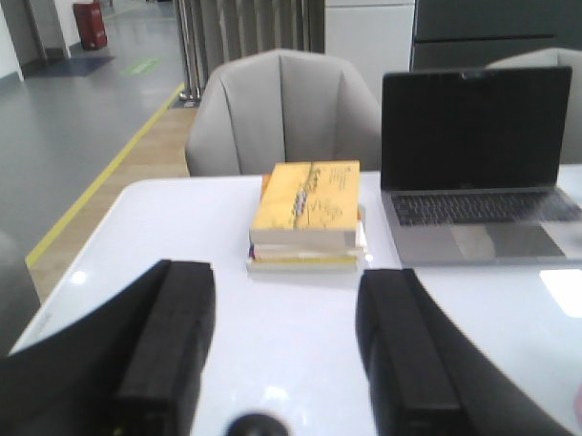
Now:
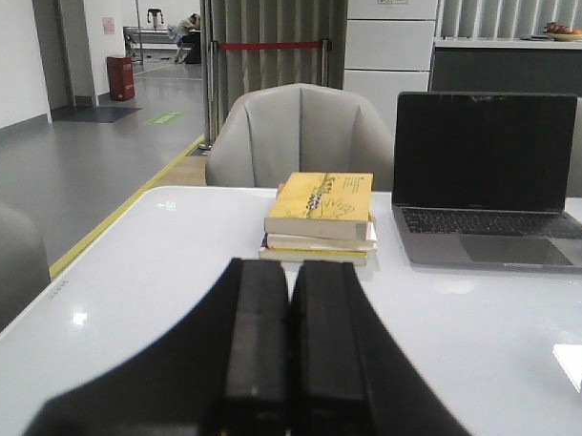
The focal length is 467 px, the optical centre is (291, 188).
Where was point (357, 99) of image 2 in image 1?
[340, 65]
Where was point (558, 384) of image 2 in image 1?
[552, 407]
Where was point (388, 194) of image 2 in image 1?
[377, 175]
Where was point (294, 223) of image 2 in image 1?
[280, 234]
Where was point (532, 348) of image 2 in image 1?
[526, 363]
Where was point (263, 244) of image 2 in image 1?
[250, 254]
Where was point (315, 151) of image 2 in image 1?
[299, 124]
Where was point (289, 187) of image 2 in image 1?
[273, 185]
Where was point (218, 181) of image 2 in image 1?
[201, 165]
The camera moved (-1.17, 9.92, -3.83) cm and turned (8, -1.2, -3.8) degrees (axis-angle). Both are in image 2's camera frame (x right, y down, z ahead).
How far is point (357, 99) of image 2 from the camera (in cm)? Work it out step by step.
Match in image 1: (340, 65)
Lens distortion: small
Corrected for the turn = (340, 65) rotated by (-8, 1.2, 3.8) degrees = (354, 136)
Shift in y = 136 - 99 = 37 px
Pixels from centre = 136 - 188 = -52 px
Depth = (focal length × move down - pixels from centre × move ahead) / shift = (467 × 9.92 - (-52) × (-3.83)) / 37 = (4632.64 - 199.16) / 37 = 4433.48 / 37 = 119.8 cm
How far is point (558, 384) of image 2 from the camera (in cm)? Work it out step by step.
Match in image 1: (552, 407)
Lens distortion: small
Corrected for the turn = (552, 407) rotated by (-8, 1.2, 3.8) degrees = (569, 516)
Shift in y = 516 - 384 = 132 px
Pixels from centre = 516 - 188 = 328 px
Depth = (focal length × move down - pixels from centre × move ahead) / shift = (467 × 9.92 - 328 × (-3.83)) / 132 = (4632.64 - (-1256.24)) / 132 = 5888.88 / 132 = 44.6 cm
